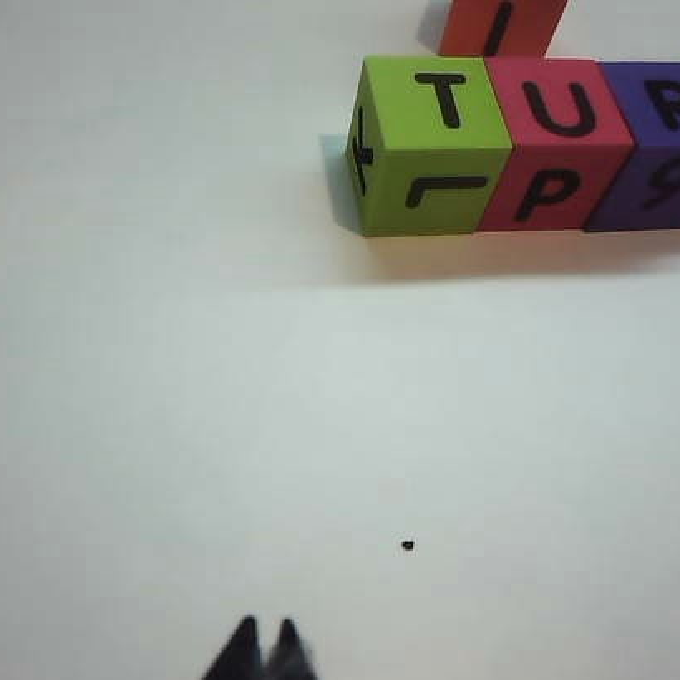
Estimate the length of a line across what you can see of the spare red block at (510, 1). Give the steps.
Physical span ~ 5.2 cm
Opposite edges: (453, 1), (568, 1)
Span in pixels = 568 - 453 = 115 px
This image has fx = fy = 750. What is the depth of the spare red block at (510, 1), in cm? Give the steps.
Distance = focal length * physical span / span in pixels = 750 * 5.2 / 115 = 33.9 cm
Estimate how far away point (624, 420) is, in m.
0.29
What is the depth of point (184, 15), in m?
0.37
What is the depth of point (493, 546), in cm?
25.3
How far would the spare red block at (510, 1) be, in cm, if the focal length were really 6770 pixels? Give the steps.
Distance = focal length * physical span / span in pixels = 6770 * 5.2 / 115 = 306.1 cm
